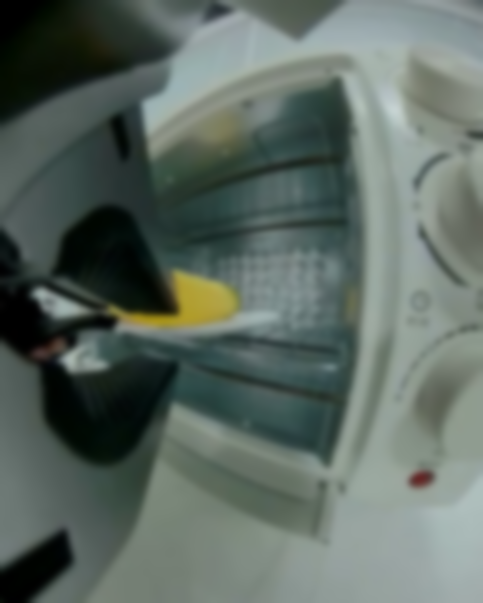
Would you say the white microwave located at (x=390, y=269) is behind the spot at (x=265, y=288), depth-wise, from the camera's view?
No.
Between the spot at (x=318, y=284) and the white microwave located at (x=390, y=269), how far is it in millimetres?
241 mm.
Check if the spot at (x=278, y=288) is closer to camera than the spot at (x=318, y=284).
No.
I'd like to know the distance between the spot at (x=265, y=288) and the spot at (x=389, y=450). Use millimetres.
309 mm.
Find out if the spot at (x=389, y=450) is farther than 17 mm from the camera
Yes.
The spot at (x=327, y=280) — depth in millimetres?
264 mm.
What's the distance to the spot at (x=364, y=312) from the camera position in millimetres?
56 mm.
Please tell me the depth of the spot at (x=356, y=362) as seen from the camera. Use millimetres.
58 mm.
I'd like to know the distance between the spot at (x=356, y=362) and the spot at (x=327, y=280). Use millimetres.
233 mm.
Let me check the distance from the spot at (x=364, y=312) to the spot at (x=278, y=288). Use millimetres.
269 mm.
